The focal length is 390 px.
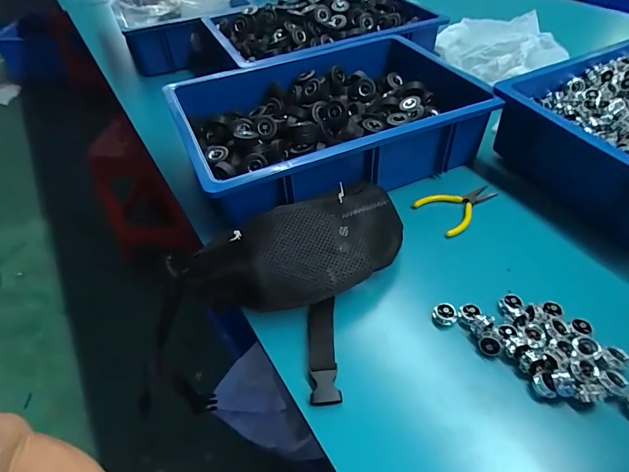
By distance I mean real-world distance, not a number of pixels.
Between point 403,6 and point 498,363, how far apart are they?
771 mm

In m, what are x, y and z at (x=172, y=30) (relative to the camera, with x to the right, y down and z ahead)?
(-0.308, -0.448, 0.864)

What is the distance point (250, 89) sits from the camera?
2.320ft

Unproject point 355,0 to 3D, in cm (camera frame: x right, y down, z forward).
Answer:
(8.8, -50.6, 84.2)

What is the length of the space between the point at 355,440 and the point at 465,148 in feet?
1.450

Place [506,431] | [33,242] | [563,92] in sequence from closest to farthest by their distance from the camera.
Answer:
[506,431], [563,92], [33,242]

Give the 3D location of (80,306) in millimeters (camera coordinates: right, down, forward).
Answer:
(-778, 235, 1337)

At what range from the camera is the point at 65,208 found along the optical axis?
1801mm

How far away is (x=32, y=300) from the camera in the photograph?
4.546 feet

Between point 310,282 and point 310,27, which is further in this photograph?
point 310,27

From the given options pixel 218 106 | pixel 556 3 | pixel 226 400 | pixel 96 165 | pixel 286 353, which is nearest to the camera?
pixel 286 353

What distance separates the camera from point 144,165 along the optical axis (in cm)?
120.6

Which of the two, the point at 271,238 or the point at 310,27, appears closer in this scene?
the point at 271,238

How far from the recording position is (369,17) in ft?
2.564

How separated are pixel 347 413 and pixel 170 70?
87.8cm

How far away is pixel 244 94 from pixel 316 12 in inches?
9.75

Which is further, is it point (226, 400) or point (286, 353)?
point (226, 400)

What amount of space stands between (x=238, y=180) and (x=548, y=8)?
1601mm

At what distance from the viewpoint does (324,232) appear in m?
0.445

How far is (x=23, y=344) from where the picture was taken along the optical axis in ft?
4.471

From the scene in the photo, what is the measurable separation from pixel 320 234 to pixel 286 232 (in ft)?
0.130

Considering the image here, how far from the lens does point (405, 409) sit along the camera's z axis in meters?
0.385

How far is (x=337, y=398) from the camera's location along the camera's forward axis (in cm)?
38.0
